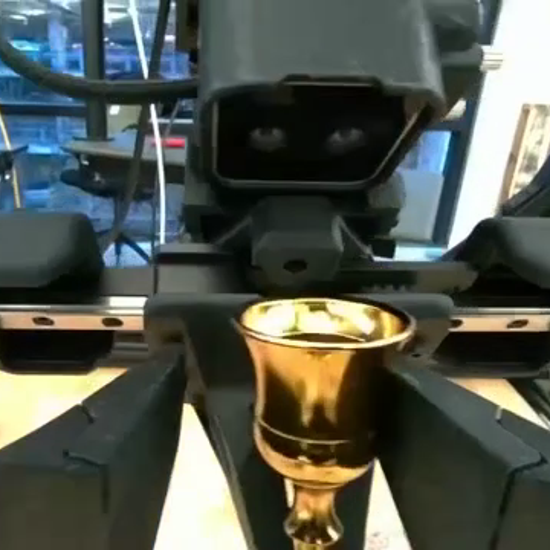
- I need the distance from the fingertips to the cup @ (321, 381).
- Around 0.8 inches
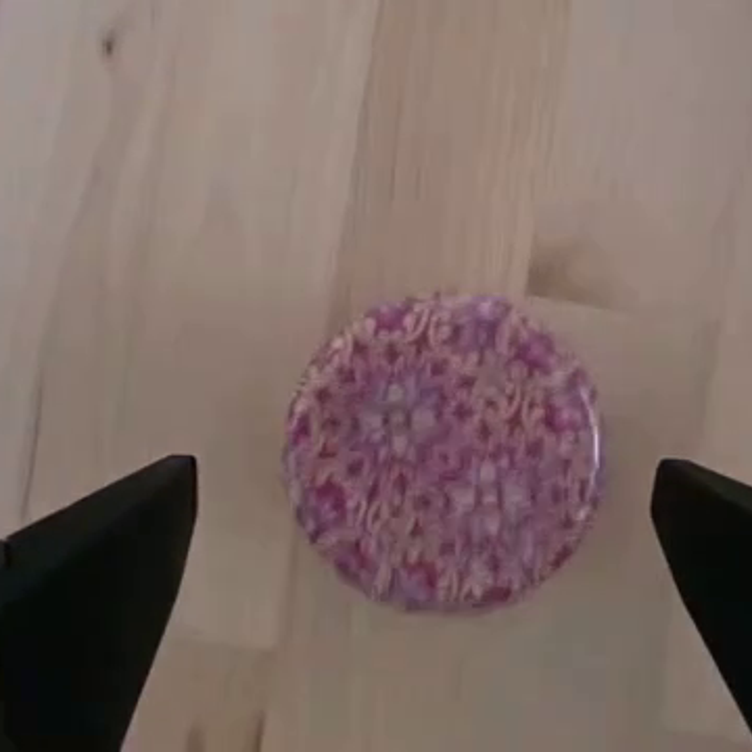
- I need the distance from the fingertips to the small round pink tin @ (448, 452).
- Around 0.6 inches
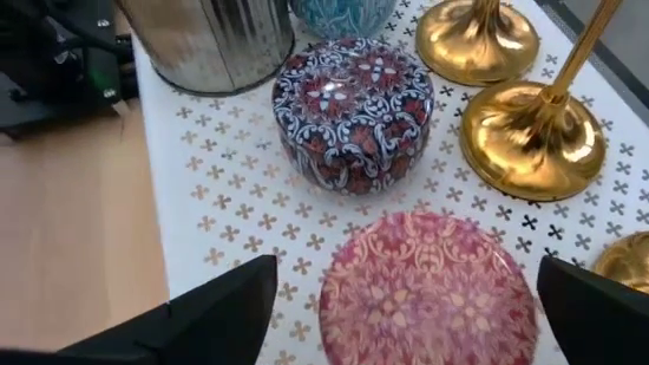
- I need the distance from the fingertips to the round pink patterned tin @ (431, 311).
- Around 0.7 inches
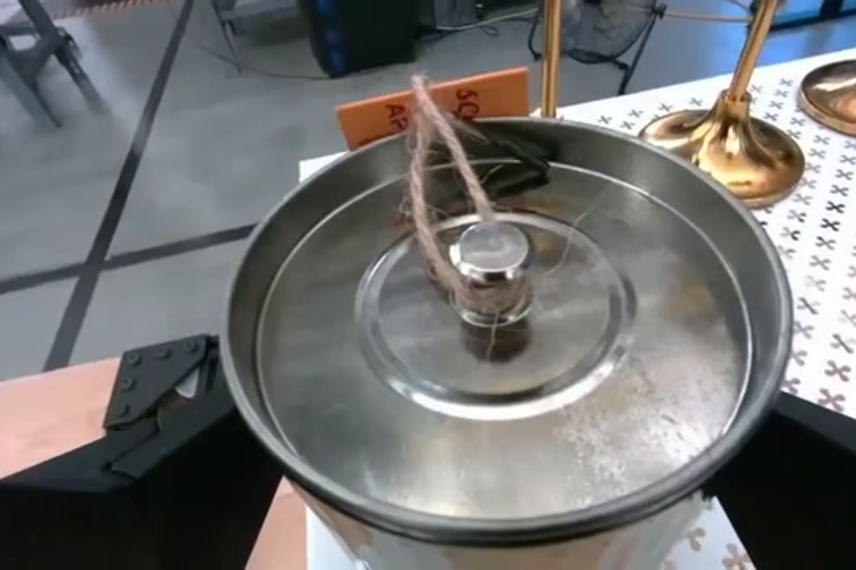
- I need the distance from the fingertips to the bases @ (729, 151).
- Around 6.3 inches
